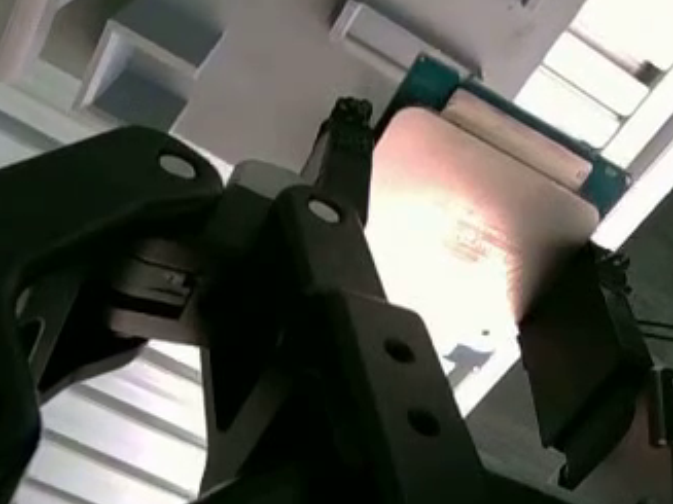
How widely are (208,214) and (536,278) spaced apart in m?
0.068

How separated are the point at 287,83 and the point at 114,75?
2.51 inches

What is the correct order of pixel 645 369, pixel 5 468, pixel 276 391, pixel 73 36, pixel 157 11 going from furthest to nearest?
pixel 73 36 > pixel 157 11 > pixel 645 369 > pixel 276 391 > pixel 5 468

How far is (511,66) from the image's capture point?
310mm

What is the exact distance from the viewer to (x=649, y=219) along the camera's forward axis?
129.1 centimetres

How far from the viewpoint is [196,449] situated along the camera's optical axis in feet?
1.445

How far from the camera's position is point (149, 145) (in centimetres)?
11.1

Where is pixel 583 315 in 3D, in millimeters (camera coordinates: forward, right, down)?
(142, 44, 11)

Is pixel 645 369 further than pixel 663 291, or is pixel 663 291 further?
pixel 663 291

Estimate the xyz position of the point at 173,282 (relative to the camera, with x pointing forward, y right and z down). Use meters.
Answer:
(0.110, -0.021, 0.004)

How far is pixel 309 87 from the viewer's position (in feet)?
1.060

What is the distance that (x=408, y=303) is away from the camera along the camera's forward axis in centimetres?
15.3

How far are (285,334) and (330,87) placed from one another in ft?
0.780

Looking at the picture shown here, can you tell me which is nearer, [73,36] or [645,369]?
[645,369]

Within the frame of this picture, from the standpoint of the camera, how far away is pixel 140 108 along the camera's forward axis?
0.310 m

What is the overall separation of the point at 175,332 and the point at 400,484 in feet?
0.174

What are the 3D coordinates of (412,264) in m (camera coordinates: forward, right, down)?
(0.149, 0.014, 0.002)

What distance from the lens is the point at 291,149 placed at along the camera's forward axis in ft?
1.108

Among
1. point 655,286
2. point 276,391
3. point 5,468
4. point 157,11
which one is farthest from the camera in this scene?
point 655,286

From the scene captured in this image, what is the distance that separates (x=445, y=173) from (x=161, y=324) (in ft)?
0.180

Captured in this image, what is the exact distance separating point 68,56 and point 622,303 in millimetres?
261

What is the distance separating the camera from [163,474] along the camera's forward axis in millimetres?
451
